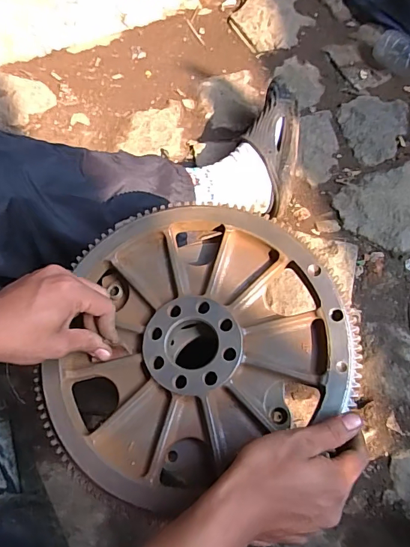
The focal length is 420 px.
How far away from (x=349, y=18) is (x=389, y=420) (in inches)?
35.41

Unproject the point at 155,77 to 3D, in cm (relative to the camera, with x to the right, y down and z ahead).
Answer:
(-11.0, -44.0, 96.2)

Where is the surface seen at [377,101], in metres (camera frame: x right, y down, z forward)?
(0.357, -0.356, 0.881)

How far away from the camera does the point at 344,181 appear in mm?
809

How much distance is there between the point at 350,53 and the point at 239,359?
2.767 feet

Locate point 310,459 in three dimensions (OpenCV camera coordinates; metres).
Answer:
(0.082, 0.145, 0.324)

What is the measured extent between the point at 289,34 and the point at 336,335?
839mm

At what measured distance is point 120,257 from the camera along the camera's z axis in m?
0.463

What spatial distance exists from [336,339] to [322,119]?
2.042 feet

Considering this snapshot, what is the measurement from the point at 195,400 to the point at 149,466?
7.2 centimetres

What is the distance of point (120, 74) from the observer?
0.964 metres

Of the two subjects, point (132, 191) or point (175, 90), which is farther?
point (175, 90)

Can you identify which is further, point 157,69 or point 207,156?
point 157,69

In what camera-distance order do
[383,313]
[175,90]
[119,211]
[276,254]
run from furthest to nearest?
[175,90] → [383,313] → [119,211] → [276,254]

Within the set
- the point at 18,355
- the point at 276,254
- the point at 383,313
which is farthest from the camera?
the point at 383,313

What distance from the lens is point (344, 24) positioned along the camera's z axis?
3.270 ft

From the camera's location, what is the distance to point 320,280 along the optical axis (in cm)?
42.1

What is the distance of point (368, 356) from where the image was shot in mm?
676

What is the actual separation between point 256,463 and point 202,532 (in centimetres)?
6.3

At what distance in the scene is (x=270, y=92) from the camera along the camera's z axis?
2.528ft

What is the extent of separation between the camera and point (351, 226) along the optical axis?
2.508ft

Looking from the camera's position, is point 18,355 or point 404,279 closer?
point 18,355

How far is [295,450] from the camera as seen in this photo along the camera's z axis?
32.6 cm
